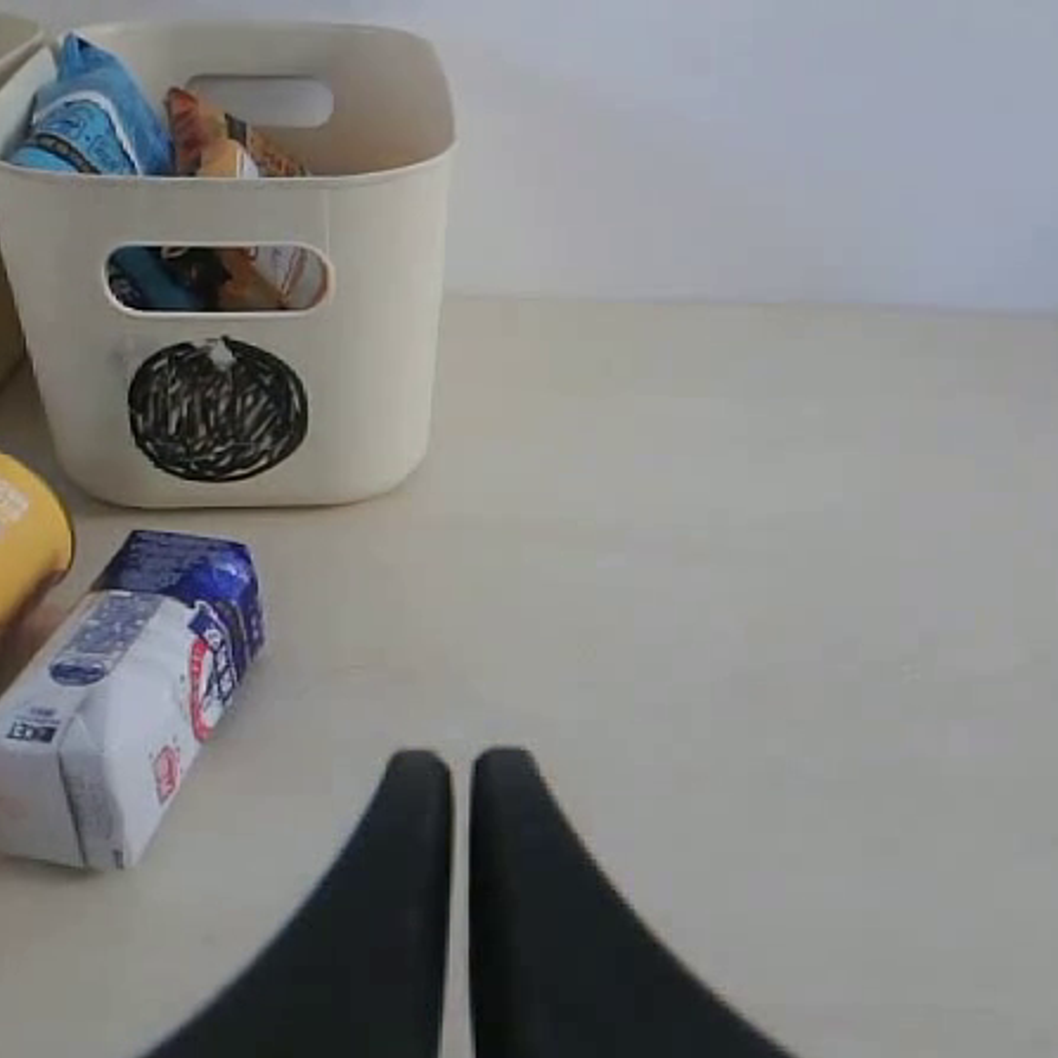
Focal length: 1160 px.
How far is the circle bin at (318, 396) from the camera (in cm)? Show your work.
Real span: about 15.6 cm
Edges: (8, 263), (441, 263)
Span in the image = 441 - 8 = 433 px
Depth = focal length * real span / span in the image = 1160 * 15.6 / 433 = 41.8 cm
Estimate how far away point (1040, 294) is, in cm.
67.2
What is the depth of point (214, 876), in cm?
33.1
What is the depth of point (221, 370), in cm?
43.9
